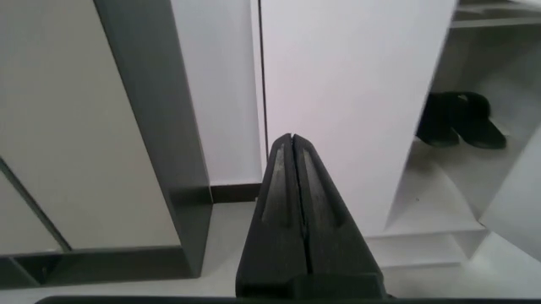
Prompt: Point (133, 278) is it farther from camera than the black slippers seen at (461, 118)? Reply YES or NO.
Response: YES.

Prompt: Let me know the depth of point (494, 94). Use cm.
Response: 51.5 cm.

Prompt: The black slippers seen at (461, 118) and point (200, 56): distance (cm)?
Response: 51.8 cm.

